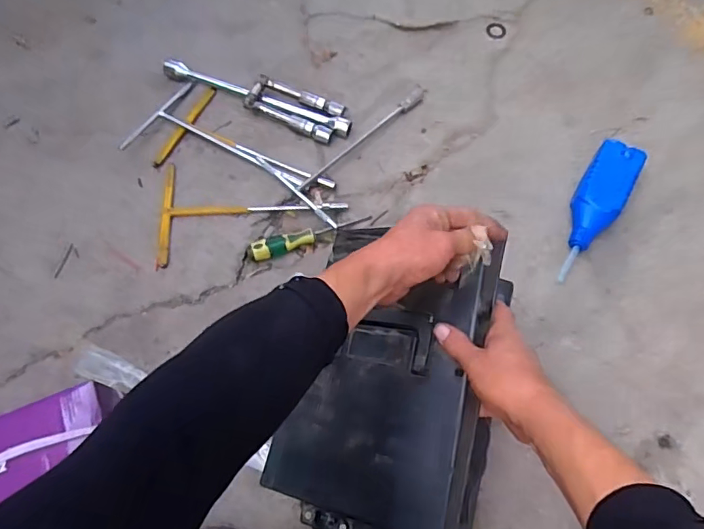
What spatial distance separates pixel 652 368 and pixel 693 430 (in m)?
0.088

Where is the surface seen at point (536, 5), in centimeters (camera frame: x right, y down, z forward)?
(33.9, -47.6, 95.0)

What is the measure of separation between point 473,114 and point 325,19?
334 mm

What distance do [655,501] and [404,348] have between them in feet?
0.842

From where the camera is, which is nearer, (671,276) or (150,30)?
(671,276)

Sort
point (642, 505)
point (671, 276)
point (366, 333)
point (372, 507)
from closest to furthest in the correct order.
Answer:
point (642, 505) < point (372, 507) < point (366, 333) < point (671, 276)

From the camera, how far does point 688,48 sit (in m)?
0.909

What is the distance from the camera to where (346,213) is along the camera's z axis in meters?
0.782

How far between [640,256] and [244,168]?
62.3 centimetres

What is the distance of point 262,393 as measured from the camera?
308 millimetres

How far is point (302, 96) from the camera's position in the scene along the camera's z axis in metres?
0.832

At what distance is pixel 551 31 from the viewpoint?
92.4cm

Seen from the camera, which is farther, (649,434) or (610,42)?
(610,42)

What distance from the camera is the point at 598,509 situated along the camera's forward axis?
0.312 metres

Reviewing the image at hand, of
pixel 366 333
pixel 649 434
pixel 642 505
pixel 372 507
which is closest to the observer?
pixel 642 505

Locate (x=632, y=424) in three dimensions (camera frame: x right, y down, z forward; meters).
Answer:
(0.364, 0.208, 0.661)

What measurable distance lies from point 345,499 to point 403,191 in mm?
475

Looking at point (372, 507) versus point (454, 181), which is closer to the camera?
point (372, 507)

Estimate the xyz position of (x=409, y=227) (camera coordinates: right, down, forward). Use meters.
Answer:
(0.052, -0.033, 0.455)

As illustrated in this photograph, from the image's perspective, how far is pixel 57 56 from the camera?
0.884 metres

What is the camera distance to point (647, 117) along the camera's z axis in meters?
0.837

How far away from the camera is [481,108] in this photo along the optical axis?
86.5 cm

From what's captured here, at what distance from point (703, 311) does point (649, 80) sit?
1.311ft
